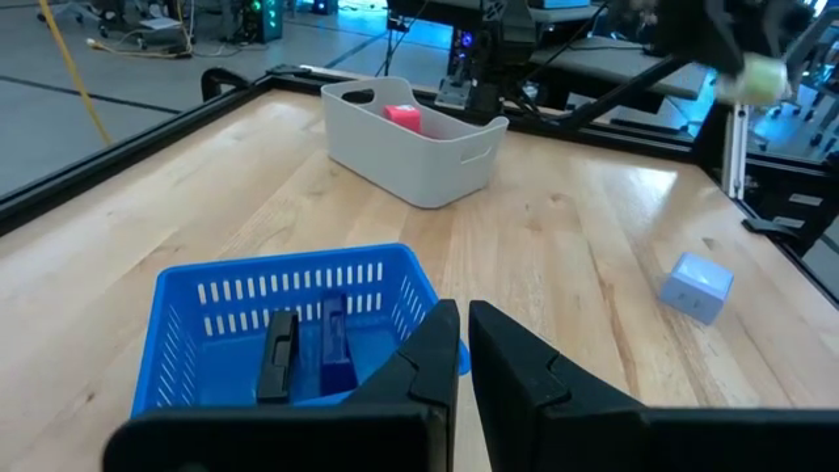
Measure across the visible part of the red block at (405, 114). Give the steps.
Real span ≈ 5.0 cm
Opposite edges: (385, 105), (420, 122)
Apparent span = sqrt((420 - 385)^2 + (122 - 105)^2) = 39 px
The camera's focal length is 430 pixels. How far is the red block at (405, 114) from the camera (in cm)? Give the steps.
Depth = focal length * real span / apparent span = 430 * 5.0 / 39 = 55.1 cm
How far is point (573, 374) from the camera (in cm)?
6.7
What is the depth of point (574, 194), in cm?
53.8
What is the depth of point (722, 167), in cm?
65.2
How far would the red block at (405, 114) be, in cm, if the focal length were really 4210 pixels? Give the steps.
Depth = focal length * real span / apparent span = 4210 * 5.0 / 39 = 539.7 cm
